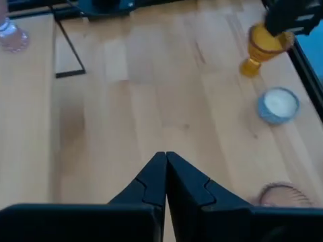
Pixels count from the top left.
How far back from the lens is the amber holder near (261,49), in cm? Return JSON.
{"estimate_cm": 36.9}
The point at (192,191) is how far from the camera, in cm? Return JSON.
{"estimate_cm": 6.7}
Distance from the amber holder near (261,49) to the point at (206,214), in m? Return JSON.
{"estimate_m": 0.376}
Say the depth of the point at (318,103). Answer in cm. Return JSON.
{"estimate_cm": 42.4}
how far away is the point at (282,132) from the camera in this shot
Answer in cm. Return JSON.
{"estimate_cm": 40.2}
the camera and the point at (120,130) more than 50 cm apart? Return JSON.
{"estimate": false}
